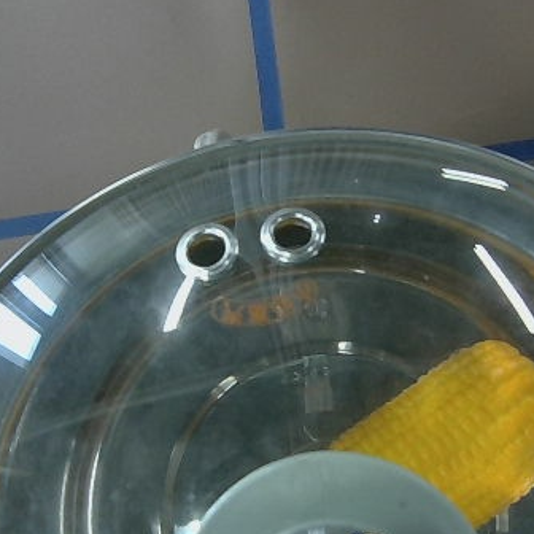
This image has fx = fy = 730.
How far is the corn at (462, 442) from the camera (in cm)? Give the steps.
True span ≈ 4.8 cm
Endpoints: (419, 380), (507, 505)
Span in the image = √((507 - 419)² + (505 - 380)²) = 153 px
Distance from the camera = focal length × true span / span in the image = 730 × 4.8 / 153 = 22.9 cm
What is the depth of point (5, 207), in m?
0.354
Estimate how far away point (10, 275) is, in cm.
20.9
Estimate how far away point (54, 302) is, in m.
0.218
